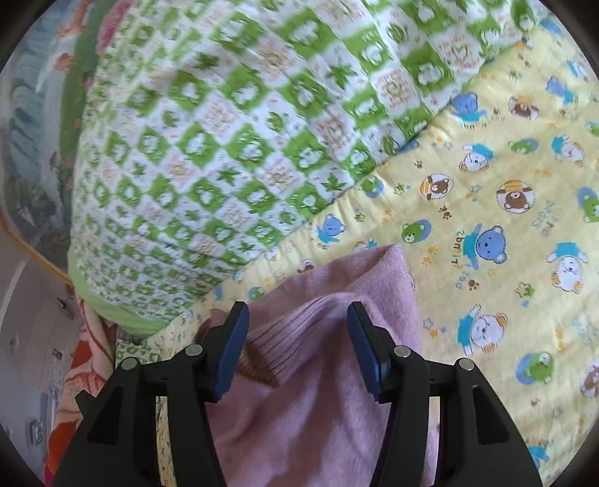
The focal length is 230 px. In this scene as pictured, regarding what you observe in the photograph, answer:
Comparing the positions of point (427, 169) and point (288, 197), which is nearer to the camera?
point (427, 169)

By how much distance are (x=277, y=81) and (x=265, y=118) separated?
0.04 m

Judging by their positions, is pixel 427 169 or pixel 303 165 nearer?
pixel 427 169

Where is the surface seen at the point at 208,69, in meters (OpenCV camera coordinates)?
(-0.088, -0.176, 0.165)

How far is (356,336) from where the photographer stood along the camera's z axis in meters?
0.09

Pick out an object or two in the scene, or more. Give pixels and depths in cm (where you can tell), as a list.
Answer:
- blanket (505,262)
- quilt (225,150): 22.7 cm
- sweater (318,405)

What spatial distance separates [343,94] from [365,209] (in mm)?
121

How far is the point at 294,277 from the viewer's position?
0.836 feet

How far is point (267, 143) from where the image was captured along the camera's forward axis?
225 millimetres

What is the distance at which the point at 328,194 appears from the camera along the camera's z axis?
0.880 feet

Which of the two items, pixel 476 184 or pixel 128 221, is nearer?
pixel 476 184

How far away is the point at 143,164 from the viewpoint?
0.756 feet

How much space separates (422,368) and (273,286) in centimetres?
25.8

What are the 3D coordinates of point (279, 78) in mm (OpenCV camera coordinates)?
(-17, -161, 177)

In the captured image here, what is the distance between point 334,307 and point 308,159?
0.17 m

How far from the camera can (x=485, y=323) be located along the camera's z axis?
10.6cm

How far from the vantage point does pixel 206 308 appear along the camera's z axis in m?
0.41

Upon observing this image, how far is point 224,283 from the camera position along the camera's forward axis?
0.38 meters
